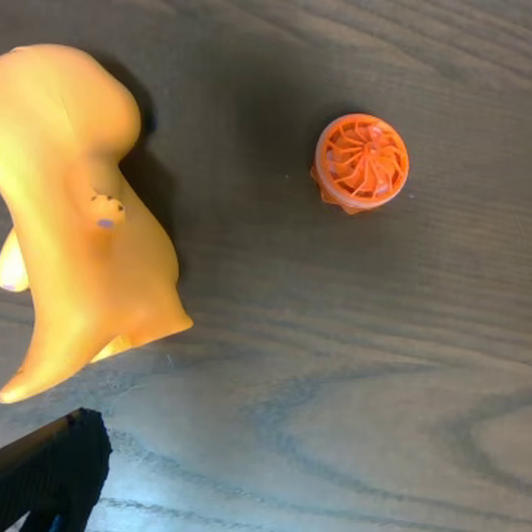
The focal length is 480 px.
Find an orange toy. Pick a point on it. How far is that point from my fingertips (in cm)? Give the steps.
Where the fingertips would meet: at (322, 437), depth: about 9.5 cm
Orange toy: at (46, 123), depth: about 18.8 cm
Ahead = object depth - fingertip depth = 18.8 - 9.5 = 9.3 cm
Right of the fingertips: about -11.0 cm
Down from the fingertips: about -9.0 cm
Total distance = sqrt(ahead^2 + right^2 + down^2) = sqrt(9.3^2 + (-11.0)^2 + (-9.0)^2) = 17.0 cm
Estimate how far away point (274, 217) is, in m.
0.27
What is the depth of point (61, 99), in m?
0.19
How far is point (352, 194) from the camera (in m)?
0.25
